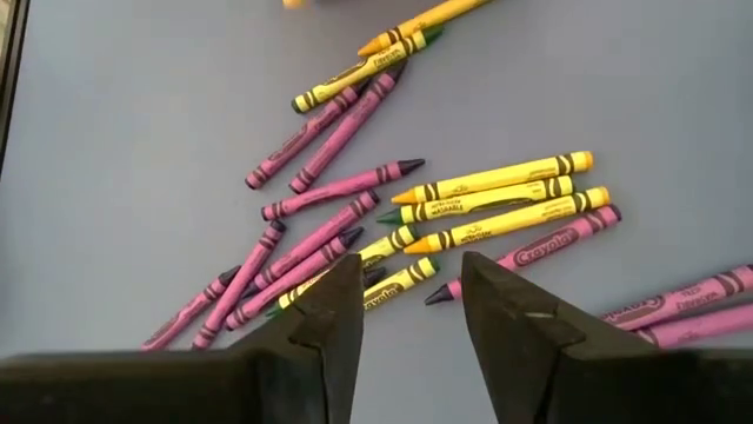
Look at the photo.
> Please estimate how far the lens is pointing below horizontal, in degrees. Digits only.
71
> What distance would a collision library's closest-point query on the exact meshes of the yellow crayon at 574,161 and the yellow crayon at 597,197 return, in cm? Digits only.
1
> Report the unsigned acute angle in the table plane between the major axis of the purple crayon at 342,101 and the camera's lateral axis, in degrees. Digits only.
37
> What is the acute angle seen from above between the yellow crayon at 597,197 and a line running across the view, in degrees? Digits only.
14
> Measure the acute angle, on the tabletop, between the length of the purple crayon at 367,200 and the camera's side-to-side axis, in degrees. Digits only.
34
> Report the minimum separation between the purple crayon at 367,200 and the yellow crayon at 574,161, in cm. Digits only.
1
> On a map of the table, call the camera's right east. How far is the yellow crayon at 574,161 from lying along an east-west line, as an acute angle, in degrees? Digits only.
8
